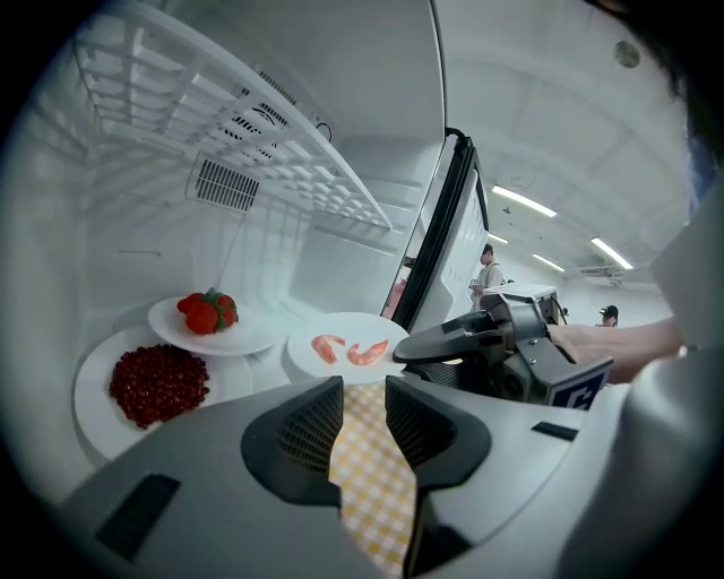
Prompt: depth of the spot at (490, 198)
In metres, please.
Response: about 3.202 m

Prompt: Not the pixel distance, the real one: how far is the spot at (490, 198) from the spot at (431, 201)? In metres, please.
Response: about 4.563 m

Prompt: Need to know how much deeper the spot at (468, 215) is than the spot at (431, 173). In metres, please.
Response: about 0.097 m

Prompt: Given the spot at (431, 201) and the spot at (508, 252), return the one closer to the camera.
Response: the spot at (431, 201)

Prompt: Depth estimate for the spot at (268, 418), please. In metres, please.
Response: about 0.058 m

